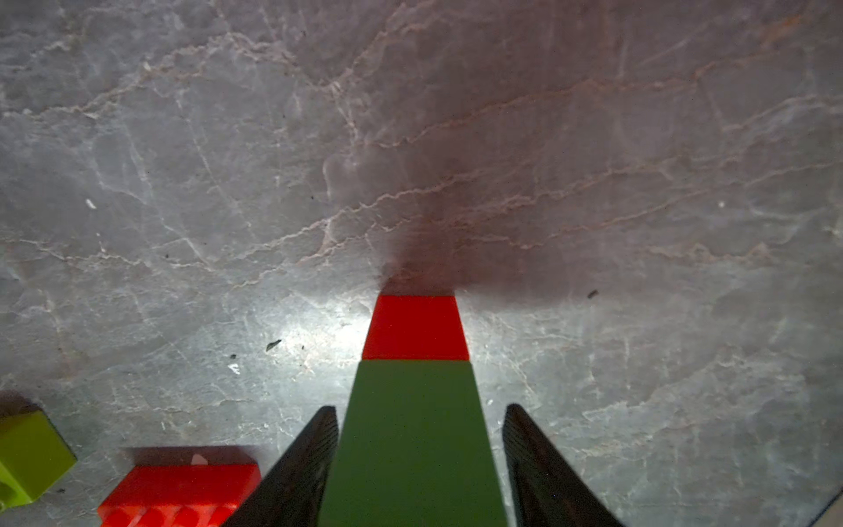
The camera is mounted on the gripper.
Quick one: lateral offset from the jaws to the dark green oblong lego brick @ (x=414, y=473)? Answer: left: 0.1 centimetres
